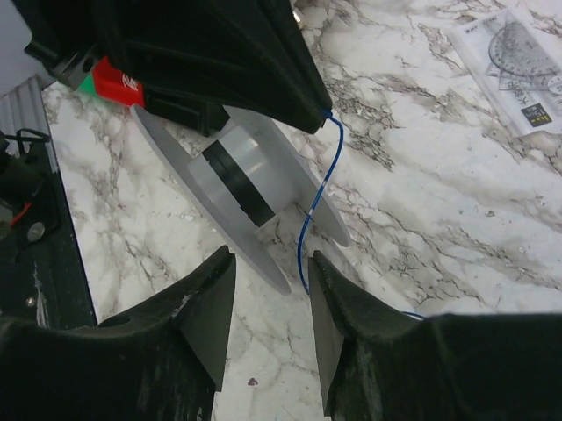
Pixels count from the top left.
(1) If a portrait-mode effect kept the foreground crisp and blurred the background, which of the spool at pixel [250, 174] or the white packet at pixel [514, 69] would end up sharper?
Solution: the spool
(2) Which way should the wrist shift in the image, left or right, to go from hovering above the spool at pixel [250, 174] to hovering above the white packet at pixel [514, 69]?
Solution: right
(3) If the white packet at pixel [514, 69] and the spool at pixel [250, 174] were swept leftward together in the camera's view, which of the spool at pixel [250, 174] or the white packet at pixel [514, 69] would be at the back, liable to be bumped from behind?
Solution: the white packet
(4) Suppose a depth-based mist overlay is applied to the picture. Which of the spool at pixel [250, 174] or the white packet at pixel [514, 69] would be hidden less by the mist?
Solution: the spool
